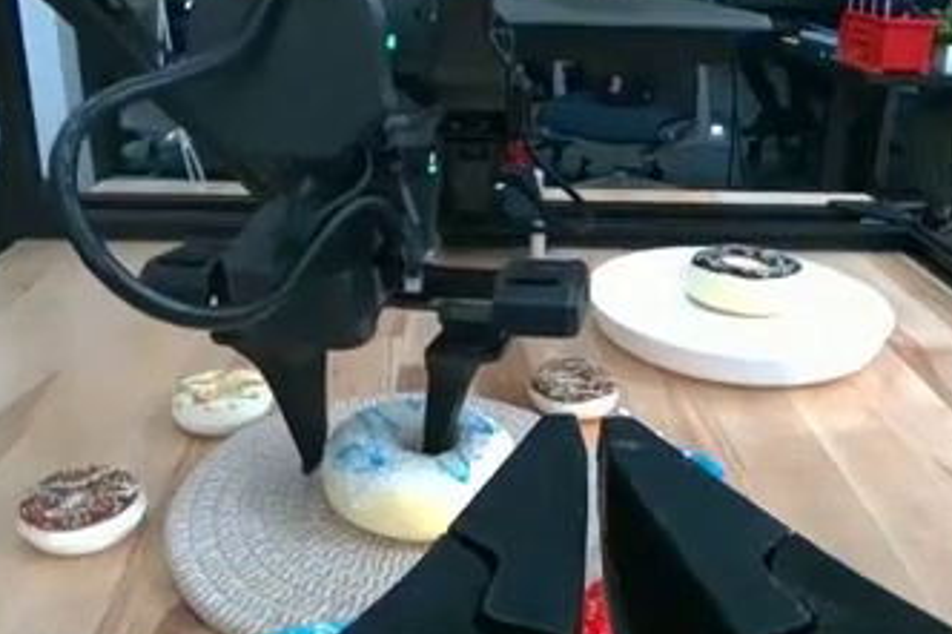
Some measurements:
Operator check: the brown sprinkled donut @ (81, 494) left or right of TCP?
Going by the photo, left.

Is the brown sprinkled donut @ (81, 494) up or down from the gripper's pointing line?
Move the gripper down.

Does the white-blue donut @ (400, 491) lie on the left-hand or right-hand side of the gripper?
I'd say left.

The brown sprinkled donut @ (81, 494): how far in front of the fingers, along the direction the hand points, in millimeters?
I'd say 239 mm.

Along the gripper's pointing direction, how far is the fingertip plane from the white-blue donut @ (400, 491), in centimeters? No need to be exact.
Estimated 22 cm.

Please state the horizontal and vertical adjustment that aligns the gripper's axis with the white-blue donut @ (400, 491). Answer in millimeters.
It's 55 mm to the left and 149 mm down.

